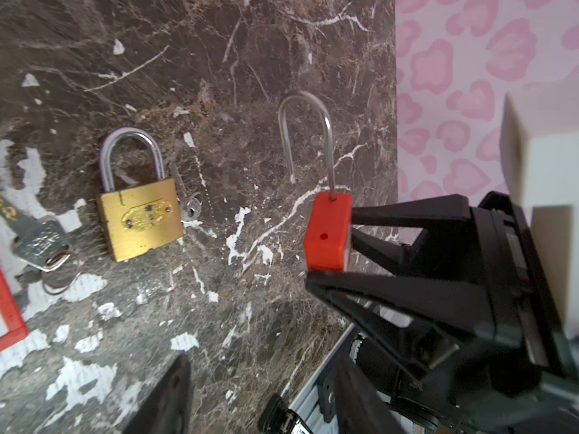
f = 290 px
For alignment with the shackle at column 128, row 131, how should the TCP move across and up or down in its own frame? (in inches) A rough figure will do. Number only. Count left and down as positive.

[3, -2]

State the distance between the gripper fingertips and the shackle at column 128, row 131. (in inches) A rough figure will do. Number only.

6

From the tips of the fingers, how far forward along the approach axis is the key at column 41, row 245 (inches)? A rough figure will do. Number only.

3

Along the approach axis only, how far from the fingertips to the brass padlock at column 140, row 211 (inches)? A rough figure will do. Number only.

4

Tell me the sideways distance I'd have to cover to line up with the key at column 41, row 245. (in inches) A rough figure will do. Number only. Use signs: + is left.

4

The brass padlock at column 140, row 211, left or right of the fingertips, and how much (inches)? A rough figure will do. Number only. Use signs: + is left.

3

